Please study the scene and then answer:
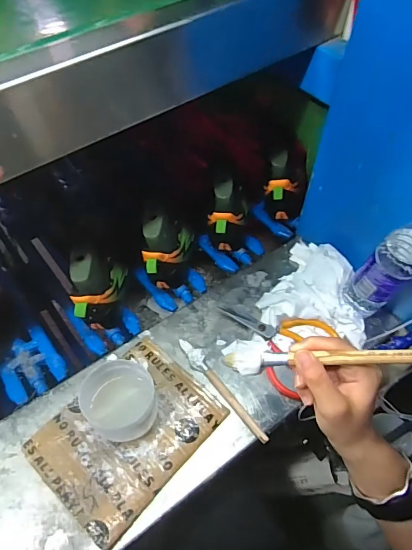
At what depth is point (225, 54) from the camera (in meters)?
0.692

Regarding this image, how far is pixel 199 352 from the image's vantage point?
0.602 meters

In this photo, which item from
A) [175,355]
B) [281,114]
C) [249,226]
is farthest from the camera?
[249,226]

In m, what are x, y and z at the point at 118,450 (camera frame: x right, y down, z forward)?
(-0.118, 0.237, 0.514)

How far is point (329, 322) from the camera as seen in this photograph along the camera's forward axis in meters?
0.643

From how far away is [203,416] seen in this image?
0.549 m

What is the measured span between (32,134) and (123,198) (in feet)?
0.849

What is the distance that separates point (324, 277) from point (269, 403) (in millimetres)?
242

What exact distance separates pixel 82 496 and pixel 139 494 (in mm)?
71

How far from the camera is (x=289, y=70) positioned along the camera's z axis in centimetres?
75.1

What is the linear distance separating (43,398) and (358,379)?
17.72 inches

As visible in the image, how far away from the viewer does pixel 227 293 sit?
0.700m

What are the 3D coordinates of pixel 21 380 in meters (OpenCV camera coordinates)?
(-0.303, 0.173, 0.631)

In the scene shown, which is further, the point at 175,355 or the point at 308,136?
the point at 308,136

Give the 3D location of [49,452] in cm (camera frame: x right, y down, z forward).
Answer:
(-21.2, 24.1, 51.2)

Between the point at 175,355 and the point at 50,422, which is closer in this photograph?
the point at 50,422

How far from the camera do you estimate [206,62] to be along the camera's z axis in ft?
2.335

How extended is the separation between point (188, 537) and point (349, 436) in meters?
0.346

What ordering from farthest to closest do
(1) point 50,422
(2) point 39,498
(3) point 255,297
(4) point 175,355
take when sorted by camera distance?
(3) point 255,297
(4) point 175,355
(1) point 50,422
(2) point 39,498

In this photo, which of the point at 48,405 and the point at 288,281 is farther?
the point at 288,281

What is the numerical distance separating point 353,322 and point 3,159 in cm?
62.0

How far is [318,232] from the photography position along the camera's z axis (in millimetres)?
728

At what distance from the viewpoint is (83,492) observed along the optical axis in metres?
0.479
